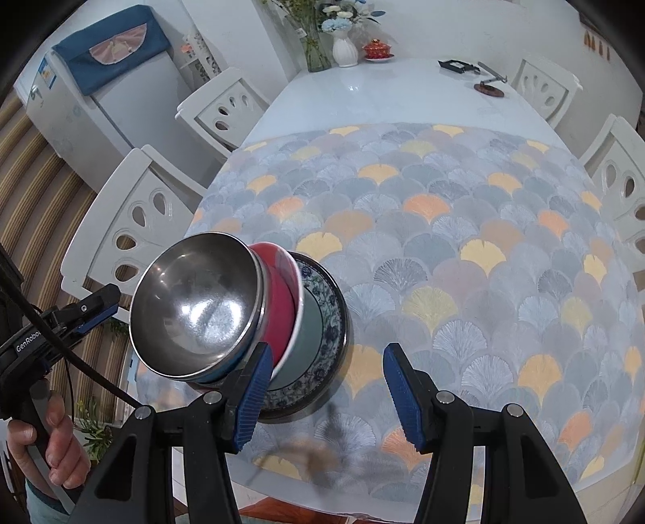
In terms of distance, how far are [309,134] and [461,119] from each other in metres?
0.318

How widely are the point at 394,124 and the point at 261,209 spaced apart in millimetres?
290

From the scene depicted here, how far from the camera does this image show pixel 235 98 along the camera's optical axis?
1.943ft

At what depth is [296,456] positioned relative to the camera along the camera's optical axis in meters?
0.201

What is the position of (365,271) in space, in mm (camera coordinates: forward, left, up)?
(266, -44, 16)

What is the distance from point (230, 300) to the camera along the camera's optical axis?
0.176 metres

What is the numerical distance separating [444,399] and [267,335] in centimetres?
11.5

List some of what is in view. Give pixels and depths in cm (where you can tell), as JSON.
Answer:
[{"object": "fridge", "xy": [93, 97]}, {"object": "blue-patterned plate", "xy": [329, 319], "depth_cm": 23.4}, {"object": "red bowl", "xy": [282, 290], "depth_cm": 18.0}]

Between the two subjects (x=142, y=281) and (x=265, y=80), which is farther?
(x=265, y=80)

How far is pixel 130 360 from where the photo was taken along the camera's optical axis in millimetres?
1229

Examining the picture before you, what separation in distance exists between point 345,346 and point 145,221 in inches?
19.41

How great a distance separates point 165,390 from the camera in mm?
262

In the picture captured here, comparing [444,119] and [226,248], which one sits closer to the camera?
[226,248]

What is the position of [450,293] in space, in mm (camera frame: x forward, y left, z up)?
(230, -129, -7)

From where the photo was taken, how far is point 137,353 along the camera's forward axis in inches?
5.42

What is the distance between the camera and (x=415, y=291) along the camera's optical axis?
0.790 feet

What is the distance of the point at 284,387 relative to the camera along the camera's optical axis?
8.66 inches

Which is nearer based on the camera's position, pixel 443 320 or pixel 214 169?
pixel 443 320
